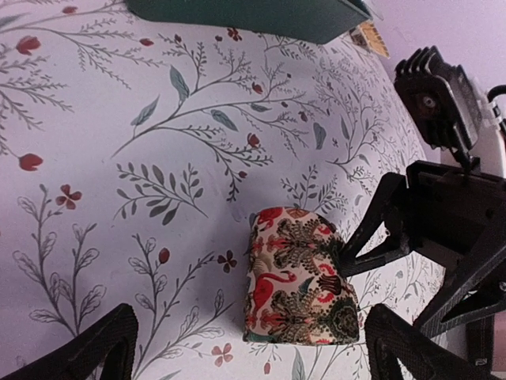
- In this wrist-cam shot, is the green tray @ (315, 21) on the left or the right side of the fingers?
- Right
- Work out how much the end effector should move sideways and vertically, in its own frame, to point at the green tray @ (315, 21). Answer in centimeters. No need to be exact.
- 7 centimeters right / 14 centimeters up
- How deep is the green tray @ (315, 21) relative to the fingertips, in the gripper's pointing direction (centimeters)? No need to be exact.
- 24 centimeters
